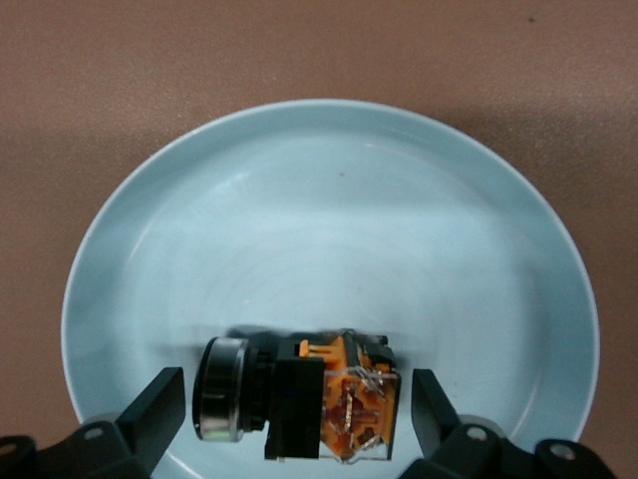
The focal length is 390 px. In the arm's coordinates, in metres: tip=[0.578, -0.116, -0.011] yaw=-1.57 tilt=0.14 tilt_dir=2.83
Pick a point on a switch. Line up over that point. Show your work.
Switch: at (299, 398)
Spot straight below the gripper: (297, 389)
Gap right in the image ~ 0.005 m
Gap up in the image ~ 0.018 m (measured in the arm's xy plane; from this camera angle, the point appears below the landing spot)
Image right, in the arm's axes = (cos(yaw), sin(yaw)) = (cos(-1.57), sin(-1.57)) = (0.001, -1.000)
Image up, in the arm's axes = (-sin(yaw), cos(yaw)) = (1.000, 0.001)
Move = gap right * image right + gap up * image up = 0.005 * (0.001, -1.000) + 0.018 * (1.000, 0.001) = (0.018, -0.005) m
New position = tip + move = (0.578, -0.116) + (0.018, -0.005) = (0.596, -0.121) m
Distance to move = sqrt(0.018**2 + (-0.005)**2) = 0.019 m
Lined up before moving (within 0.02 m)? 0.019 < 0.02, so yes
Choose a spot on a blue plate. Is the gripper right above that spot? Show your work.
Blue plate: at (330, 199)
Spot straight below the gripper: (297, 389)
Gap right in the image ~ 0.016 m
Gap up in the image ~ 0.082 m
Image right, in the arm's axes = (cos(yaw), sin(yaw)) = (cos(-1.57), sin(-1.57)) = (0.001, -1.000)
Image up, in the arm's axes = (-sin(yaw), cos(yaw)) = (1.000, 0.001)
Move = gap right * image right + gap up * image up = 0.016 * (0.001, -1.000) + 0.082 * (1.000, 0.001) = (0.082, -0.016) m
New position = tip + move = (0.578, -0.116) + (0.082, -0.016) = (0.660, -0.132) m
Distance to move = sqrt(0.082**2 + (-0.016)**2) = 0.084 m
Lined up (within 0.02 m)? 0.084 >= 0.02, so no
